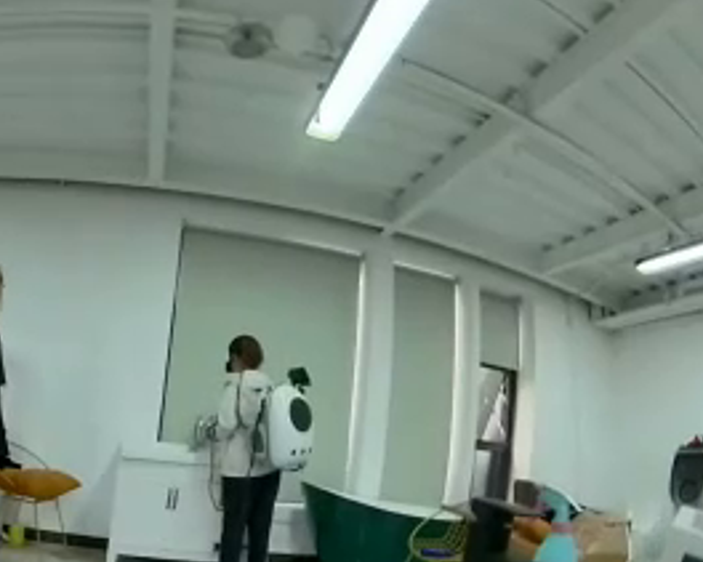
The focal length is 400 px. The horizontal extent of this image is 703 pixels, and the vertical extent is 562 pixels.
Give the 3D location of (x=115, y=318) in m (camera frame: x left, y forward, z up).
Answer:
(1.562, 2.428, -0.187)

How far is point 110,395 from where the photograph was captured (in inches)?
87.86

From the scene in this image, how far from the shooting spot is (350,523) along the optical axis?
85.43 inches

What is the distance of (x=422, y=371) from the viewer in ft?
11.521

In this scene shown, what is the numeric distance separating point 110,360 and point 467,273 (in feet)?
10.327

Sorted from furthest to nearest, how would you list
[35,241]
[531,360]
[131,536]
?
1. [531,360]
2. [35,241]
3. [131,536]

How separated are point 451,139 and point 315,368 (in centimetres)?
181.9

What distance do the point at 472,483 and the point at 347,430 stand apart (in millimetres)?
1446

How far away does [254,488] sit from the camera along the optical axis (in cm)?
179.7

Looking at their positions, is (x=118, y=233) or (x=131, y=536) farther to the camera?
(x=118, y=233)

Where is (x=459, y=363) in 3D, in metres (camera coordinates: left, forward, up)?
(-0.959, 3.712, -0.679)

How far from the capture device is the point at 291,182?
3.130 m

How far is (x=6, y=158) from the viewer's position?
2253 millimetres

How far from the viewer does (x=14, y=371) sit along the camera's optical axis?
195.0cm

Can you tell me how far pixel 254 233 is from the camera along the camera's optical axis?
3147 millimetres

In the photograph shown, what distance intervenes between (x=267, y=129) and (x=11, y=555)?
307.8 cm

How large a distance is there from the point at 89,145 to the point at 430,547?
3.355 meters

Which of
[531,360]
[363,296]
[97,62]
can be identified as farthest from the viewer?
[531,360]

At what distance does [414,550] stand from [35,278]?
2.917m

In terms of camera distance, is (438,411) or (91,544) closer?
(91,544)

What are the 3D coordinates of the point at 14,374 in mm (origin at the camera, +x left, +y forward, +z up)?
(2143, 1944, -499)

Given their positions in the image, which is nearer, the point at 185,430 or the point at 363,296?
the point at 185,430

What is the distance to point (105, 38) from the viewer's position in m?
1.766
